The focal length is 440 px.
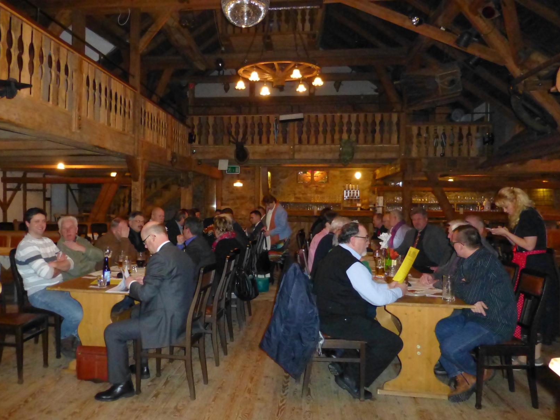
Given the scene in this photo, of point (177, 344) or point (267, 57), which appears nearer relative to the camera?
point (177, 344)

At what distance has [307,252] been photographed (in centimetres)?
600

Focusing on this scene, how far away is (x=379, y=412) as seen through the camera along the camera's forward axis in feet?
10.5

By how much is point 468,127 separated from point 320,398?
900 centimetres

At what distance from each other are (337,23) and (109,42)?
6.04 m

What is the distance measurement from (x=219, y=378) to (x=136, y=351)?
0.78 metres

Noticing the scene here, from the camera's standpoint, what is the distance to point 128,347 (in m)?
4.54

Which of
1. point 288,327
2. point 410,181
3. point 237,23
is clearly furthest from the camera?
point 410,181

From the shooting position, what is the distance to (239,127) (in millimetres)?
11087

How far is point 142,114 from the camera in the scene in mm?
7851

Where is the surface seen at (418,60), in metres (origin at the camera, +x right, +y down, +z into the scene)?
(3.30, -3.58, 10.59)

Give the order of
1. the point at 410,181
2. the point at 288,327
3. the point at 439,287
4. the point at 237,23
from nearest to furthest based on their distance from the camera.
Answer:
the point at 288,327
the point at 439,287
the point at 237,23
the point at 410,181

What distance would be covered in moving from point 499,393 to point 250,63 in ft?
17.4

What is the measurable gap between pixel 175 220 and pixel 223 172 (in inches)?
308

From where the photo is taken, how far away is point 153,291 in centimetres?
314

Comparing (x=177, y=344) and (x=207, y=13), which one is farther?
(x=207, y=13)

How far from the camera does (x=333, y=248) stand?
3419 millimetres

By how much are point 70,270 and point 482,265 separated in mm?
3658

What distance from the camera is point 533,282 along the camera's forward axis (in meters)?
3.38

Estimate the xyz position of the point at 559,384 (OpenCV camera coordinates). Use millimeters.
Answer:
(2313, 1445, 3662)

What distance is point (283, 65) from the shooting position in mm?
7340

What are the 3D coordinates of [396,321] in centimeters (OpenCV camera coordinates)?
(115, 111, 441)

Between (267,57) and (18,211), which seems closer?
(267,57)
